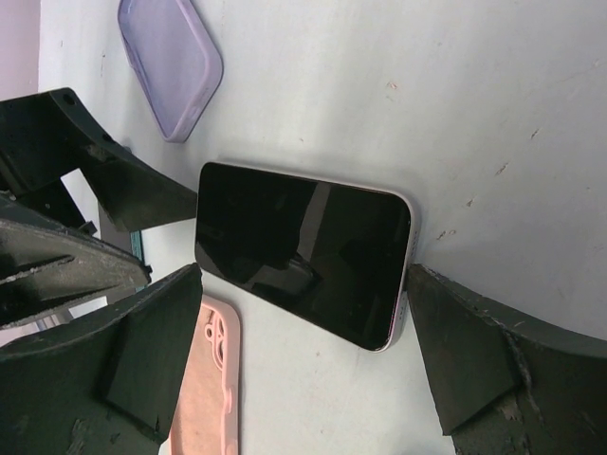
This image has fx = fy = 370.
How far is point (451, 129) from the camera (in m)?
0.14
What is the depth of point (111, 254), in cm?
17.7
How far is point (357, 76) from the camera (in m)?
0.17
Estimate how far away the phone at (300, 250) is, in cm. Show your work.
Physical span ≈ 7.3 cm
Endpoints: (290, 312), (313, 179)
Span in the image = √((313 − 290)² + (312 − 179)²) = 135 px
Distance from the camera = focal length × physical span ÷ span in the image = 370 × 7.3 ÷ 135 = 20.0 cm
